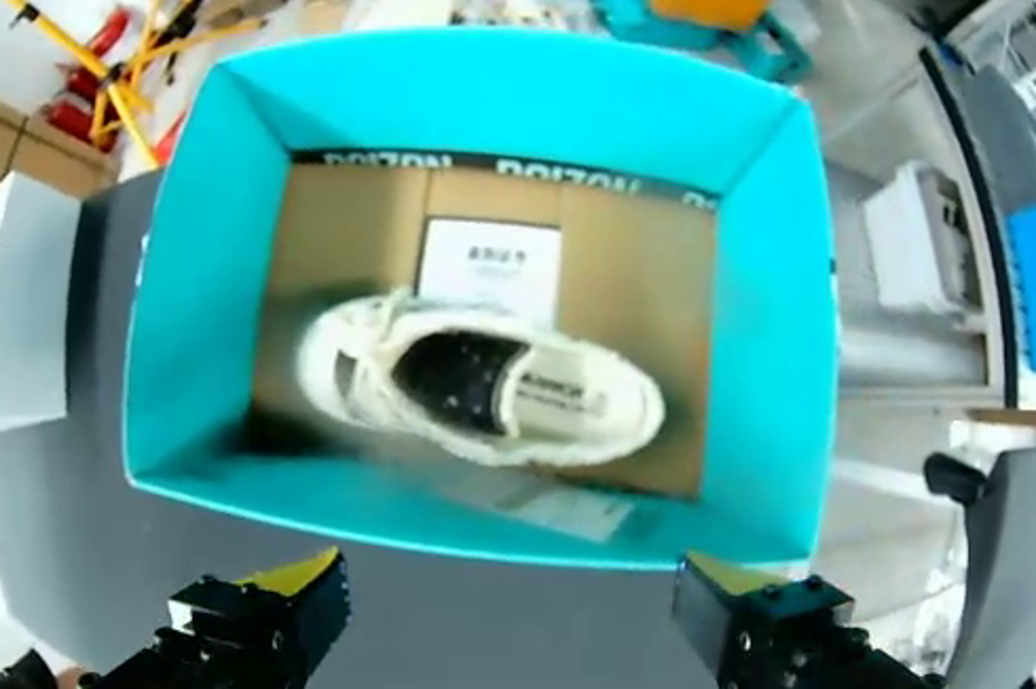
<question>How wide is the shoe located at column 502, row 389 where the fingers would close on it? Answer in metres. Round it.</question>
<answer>0.08</answer>
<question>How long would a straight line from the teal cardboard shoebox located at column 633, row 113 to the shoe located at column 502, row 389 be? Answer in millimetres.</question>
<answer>211</answer>
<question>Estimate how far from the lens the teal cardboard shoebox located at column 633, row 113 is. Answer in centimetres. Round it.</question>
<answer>25</answer>
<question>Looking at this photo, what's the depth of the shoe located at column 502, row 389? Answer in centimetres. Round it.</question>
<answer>28</answer>
